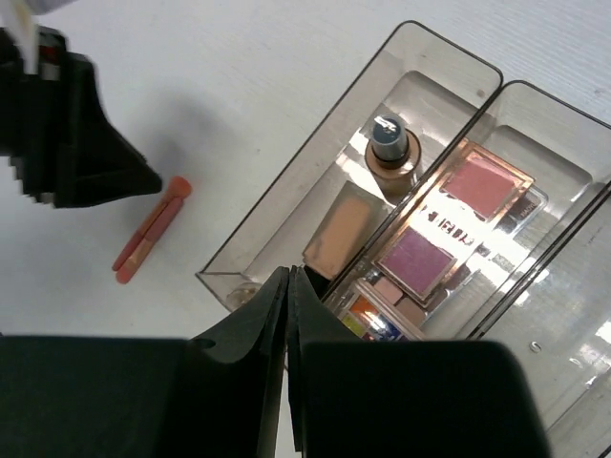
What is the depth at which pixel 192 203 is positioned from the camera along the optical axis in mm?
354

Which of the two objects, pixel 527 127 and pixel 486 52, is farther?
pixel 486 52

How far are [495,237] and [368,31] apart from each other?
20.3 cm

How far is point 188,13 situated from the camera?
386 mm

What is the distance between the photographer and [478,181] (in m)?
0.240

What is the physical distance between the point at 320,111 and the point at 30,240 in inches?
14.21

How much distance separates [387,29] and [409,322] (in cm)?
23.8

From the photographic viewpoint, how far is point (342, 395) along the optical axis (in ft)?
0.102

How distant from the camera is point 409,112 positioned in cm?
29.5

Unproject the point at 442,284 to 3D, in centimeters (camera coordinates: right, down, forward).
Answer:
(8.9, 3.3, 24.4)

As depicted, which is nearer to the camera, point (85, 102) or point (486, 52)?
point (85, 102)

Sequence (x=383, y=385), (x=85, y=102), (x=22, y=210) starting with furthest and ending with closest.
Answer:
(x=22, y=210), (x=85, y=102), (x=383, y=385)

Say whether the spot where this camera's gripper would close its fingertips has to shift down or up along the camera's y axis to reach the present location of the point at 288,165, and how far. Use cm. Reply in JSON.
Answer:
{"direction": "up", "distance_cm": 6.4}

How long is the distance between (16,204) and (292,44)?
372 mm

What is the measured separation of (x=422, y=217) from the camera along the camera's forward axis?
250 mm

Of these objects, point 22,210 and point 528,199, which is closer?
point 528,199

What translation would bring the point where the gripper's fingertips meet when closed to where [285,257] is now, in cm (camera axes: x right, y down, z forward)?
(-1.0, 0.2, 16.4)

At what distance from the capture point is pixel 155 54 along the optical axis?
0.394m

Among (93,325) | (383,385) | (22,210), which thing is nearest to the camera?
(383,385)

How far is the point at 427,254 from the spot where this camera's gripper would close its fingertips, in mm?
130

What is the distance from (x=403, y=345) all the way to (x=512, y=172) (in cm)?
23.8

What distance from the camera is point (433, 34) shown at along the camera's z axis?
23.5 centimetres

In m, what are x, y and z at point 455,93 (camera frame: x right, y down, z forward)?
(0.114, -0.107, 0.281)

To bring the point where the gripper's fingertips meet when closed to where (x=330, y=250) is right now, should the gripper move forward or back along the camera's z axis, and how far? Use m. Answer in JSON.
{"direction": "forward", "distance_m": 0.120}

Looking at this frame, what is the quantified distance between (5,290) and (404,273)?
44.9 centimetres

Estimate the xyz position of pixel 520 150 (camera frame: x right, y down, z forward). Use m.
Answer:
(0.154, -0.060, 0.265)

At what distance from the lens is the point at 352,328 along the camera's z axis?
0.263 metres
